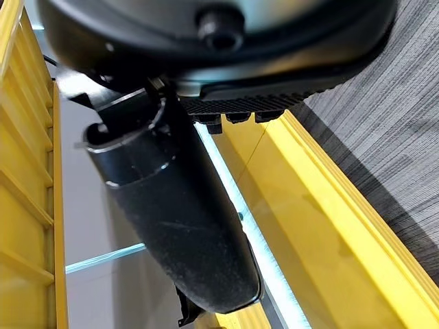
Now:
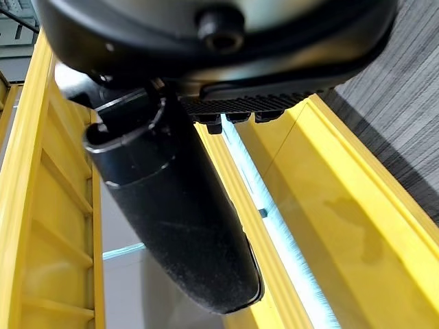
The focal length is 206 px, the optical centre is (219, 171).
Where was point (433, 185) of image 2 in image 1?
[391, 191]
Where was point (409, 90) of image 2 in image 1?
[367, 103]
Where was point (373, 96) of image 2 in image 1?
[336, 107]
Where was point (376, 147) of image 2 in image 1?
[339, 155]
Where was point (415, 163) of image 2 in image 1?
[374, 170]
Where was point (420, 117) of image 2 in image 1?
[377, 128]
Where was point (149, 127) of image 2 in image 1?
on the gripper
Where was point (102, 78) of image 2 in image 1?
on the gripper
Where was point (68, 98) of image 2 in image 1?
on the gripper
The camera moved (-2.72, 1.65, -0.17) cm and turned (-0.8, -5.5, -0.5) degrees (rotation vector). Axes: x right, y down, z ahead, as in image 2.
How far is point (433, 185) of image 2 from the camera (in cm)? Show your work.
Match in image 1: (391, 191)
Lens distortion: small
Without the rotation = (391, 191) rotated by (0.8, 5.5, 0.5) degrees = (427, 192)
Shift in y = 192 - 185 = 7 px, too small to triangulate
Estimated depth ~ 55.3 cm
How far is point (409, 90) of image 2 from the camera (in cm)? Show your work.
Match in image 1: (367, 103)
Lens distortion: small
Without the rotation = (367, 103) rotated by (0.8, 5.5, 0.5) degrees = (401, 96)
Shift in x = 401 - 409 = -8 px, too small to triangulate
Estimated depth ~ 57.2 cm
